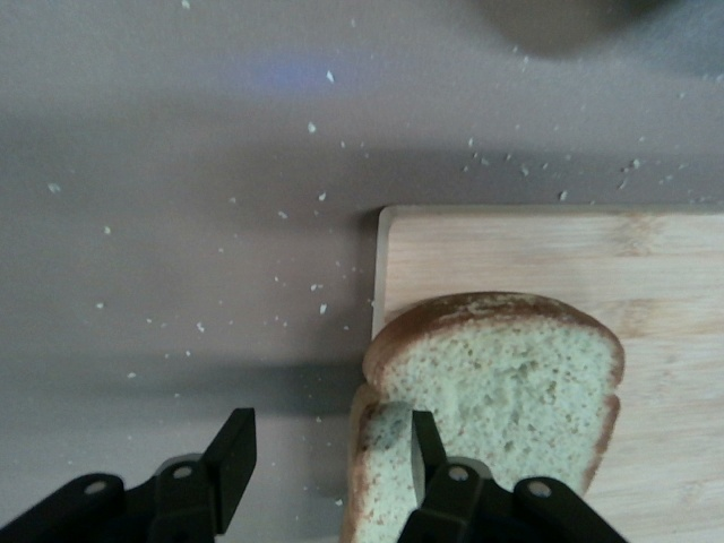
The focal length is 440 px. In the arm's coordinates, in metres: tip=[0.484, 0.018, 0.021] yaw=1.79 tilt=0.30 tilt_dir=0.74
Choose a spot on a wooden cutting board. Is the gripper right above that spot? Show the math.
Wooden cutting board: pixel (634, 260)
Where the gripper would land: (329, 389)
Offset right in the image ~ 0.121 m
Offset up in the image ~ 0.057 m
Image right, in the arm's axes = (cos(yaw), sin(yaw)) = (cos(1.79), sin(1.79)) = (-0.217, 0.976)
Image up, in the arm's axes = (-sin(yaw), cos(yaw)) = (-0.976, -0.217)
Move = offset right * image right + offset up * image up = 0.121 * (-0.217, 0.976) + 0.057 * (-0.976, -0.217) = (-0.082, 0.106) m
New position = tip + move = (0.484, 0.018) + (-0.082, 0.106) = (0.402, 0.124) m
Length of the move = sqrt((-0.082)**2 + 0.106**2) = 0.134 m
Lined up (within 0.02 m)? 0.134 >= 0.02, so no
